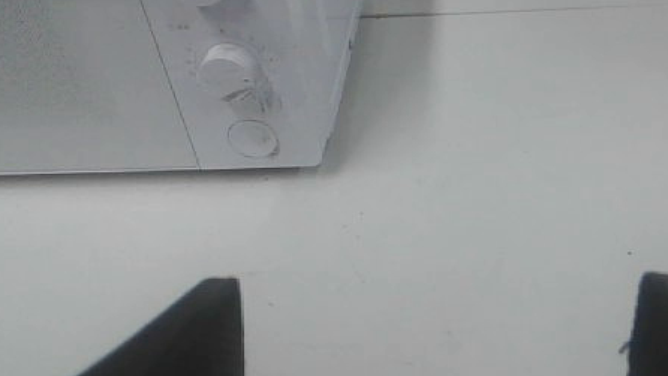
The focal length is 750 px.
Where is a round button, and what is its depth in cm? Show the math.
Location: (252, 138)
Edges: (228, 139), (277, 139)
Size in pixels = 277 - 228 = 49 px
True size: about 3.6 cm
Distance = focal length * true size / size in pixels = 750 * 3.6 / 49 = 55.1 cm
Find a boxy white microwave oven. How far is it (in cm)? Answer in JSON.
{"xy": [153, 0], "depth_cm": 47.1}
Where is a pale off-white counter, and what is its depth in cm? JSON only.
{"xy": [556, 180], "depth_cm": 55.3}
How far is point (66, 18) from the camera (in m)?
0.48
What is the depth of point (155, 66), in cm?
50.3
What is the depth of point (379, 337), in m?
0.46
